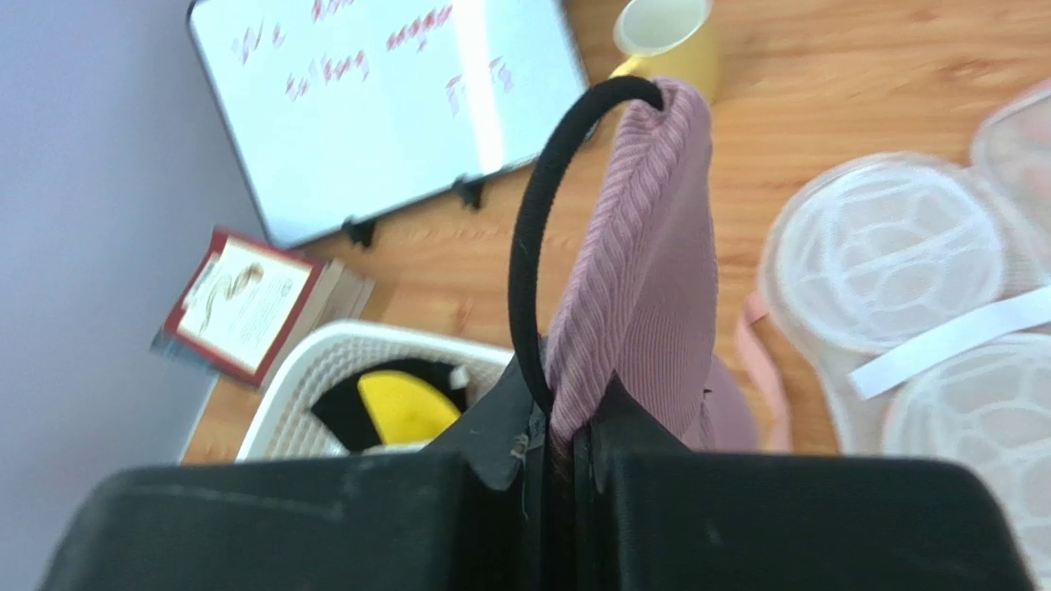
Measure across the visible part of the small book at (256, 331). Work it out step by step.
Real span ≈ 13.4 cm
Opposite edges: (239, 379), (287, 251)
Span in pixels = √((287 - 239)² + (379 - 251)²) = 137 px
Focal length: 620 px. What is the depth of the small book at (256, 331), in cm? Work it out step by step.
Depth = focal length · real span / span in pixels = 620 · 13.4 / 137 = 60.6 cm
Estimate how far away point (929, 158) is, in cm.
45.7
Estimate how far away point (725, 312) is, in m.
0.50
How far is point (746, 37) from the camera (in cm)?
60.7
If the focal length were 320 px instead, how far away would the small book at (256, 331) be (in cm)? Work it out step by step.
Depth = focal length · real span / span in pixels = 320 · 13.4 / 137 = 31.3 cm
